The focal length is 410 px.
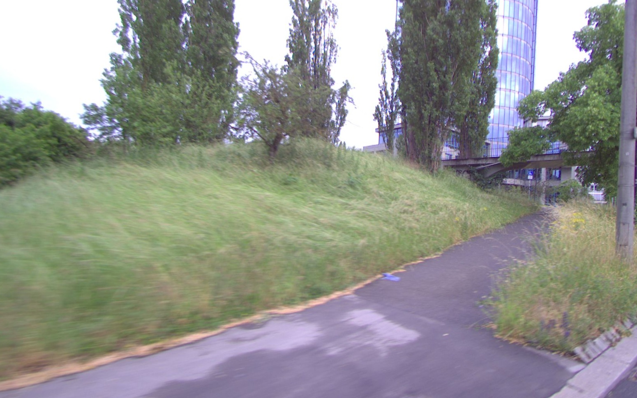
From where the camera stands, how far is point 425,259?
9019mm

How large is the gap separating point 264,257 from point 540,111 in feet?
60.8

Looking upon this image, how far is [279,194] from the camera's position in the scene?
11.0 meters

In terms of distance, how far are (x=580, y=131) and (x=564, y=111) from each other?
5.34m

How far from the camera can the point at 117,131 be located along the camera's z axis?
623 inches

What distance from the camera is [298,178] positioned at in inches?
458

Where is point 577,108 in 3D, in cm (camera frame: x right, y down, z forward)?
(1050, -355, 1619)

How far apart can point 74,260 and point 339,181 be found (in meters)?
8.68

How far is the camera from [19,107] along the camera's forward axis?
18320 millimetres

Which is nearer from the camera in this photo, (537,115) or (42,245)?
(42,245)

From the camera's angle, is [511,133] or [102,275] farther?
[511,133]

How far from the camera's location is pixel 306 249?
6556 millimetres

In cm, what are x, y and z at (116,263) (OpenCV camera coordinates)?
(-214, 66, 442)

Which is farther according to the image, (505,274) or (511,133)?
(511,133)

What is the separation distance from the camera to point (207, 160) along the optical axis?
14171 millimetres

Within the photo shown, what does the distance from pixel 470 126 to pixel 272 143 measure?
24.8 metres

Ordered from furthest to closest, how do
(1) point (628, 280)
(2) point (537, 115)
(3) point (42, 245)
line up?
(2) point (537, 115) > (1) point (628, 280) > (3) point (42, 245)

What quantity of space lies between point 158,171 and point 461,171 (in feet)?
68.0

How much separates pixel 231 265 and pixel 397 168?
14668 mm

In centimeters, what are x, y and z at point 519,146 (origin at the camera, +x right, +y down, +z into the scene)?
(1011, -252, 2009)

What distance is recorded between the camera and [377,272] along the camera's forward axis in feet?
24.2

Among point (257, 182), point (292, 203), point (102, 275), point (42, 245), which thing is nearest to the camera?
point (102, 275)

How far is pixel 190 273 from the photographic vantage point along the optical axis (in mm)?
5277
